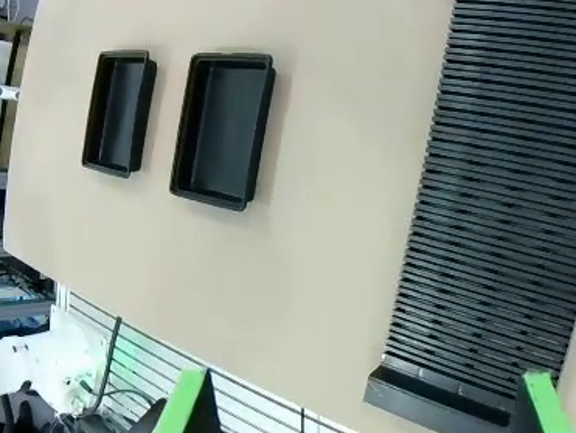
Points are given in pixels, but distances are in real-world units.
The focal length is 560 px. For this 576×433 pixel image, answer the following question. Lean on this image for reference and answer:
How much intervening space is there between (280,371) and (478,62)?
0.425 metres

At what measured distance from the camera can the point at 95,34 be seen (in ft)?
3.032

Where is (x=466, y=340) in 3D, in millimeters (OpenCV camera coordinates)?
(168, 119, 501)

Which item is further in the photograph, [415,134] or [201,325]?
[201,325]

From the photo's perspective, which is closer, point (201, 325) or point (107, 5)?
point (201, 325)

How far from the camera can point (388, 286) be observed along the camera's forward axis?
579 millimetres

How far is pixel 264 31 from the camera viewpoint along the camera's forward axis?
685 mm

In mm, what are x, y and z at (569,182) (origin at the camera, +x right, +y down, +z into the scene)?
(246, -31, 445)

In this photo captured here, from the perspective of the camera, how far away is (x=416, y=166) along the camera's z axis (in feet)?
1.839

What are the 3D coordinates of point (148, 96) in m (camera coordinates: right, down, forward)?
(-0.210, -0.177, 0.799)

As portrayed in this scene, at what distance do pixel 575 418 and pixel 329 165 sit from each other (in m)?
0.375

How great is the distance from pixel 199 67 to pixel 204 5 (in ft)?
0.350

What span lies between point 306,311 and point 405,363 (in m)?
0.149

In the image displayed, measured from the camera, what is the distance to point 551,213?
0.454 metres

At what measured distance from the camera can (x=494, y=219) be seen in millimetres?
489

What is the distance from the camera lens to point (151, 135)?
2.674 ft

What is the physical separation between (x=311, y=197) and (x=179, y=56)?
1.042 ft

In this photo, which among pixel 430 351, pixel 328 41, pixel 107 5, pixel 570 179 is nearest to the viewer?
pixel 570 179

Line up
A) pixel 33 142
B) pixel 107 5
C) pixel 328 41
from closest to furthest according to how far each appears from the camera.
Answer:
pixel 328 41
pixel 107 5
pixel 33 142

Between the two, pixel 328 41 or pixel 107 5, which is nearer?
pixel 328 41

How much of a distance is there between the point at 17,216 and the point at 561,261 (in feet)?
3.410

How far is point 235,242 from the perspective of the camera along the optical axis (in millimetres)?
711

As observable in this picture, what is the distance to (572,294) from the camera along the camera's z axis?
440 millimetres
